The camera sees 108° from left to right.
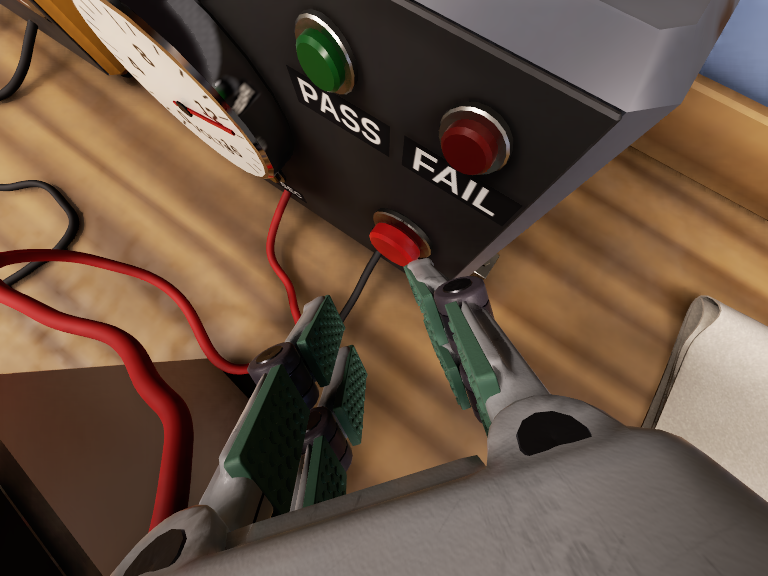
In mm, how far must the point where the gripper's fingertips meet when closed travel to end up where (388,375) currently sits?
133

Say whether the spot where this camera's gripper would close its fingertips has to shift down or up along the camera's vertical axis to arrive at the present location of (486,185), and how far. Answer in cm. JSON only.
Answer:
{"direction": "up", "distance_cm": 5.8}

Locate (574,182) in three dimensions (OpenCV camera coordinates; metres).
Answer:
(0.055, -0.031, 0.081)

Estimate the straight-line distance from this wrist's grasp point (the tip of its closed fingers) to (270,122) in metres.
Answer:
0.11

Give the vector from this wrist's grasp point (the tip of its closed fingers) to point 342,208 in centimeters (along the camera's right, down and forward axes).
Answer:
(-3.1, -8.1, 7.5)

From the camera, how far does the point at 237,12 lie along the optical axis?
94mm

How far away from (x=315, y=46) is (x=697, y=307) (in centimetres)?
36.5

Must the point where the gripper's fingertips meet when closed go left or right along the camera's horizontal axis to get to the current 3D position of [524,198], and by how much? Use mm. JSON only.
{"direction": "right", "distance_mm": 43}

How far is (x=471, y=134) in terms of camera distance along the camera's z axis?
7.1 cm

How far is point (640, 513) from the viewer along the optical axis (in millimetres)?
24

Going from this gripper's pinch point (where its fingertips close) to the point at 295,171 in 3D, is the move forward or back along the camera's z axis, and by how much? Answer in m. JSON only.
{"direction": "forward", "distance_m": 0.068}

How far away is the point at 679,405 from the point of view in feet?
0.78

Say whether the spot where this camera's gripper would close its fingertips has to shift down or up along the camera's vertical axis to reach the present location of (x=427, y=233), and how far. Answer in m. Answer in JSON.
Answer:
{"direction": "up", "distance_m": 0.053}

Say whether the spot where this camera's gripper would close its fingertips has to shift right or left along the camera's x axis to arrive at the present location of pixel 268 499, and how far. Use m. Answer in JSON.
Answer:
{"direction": "left", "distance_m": 0.024}

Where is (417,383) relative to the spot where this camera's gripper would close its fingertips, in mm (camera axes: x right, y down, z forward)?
(29, 61, 120)

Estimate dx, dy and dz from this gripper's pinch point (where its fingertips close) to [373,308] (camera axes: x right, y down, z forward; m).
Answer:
(-0.011, -0.005, 0.133)

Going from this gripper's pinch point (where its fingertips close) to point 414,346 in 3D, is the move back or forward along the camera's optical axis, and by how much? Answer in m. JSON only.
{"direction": "forward", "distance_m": 0.126}

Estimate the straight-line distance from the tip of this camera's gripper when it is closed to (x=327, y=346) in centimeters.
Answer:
2.8

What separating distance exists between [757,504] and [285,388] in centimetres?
8.4

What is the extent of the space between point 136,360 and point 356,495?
0.10 meters
